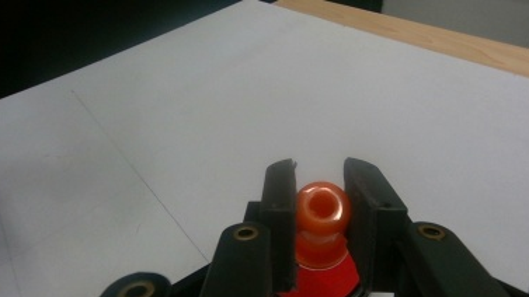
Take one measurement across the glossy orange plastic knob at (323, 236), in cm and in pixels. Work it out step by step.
Real size ≈ 2.7 cm
Opposite edges: (323, 182), (323, 268)
Apparent size = 268 − 182 = 86 px
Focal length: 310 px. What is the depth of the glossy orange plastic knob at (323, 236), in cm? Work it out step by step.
Depth = focal length × real size / apparent size = 310 × 2.7 / 86 = 9.7 cm
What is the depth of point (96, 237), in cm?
20.1
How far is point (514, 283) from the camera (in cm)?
15.4
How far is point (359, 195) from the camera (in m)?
0.083
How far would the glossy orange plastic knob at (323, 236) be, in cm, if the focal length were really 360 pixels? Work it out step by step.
Depth = focal length × real size / apparent size = 360 × 2.7 / 86 = 11.3 cm
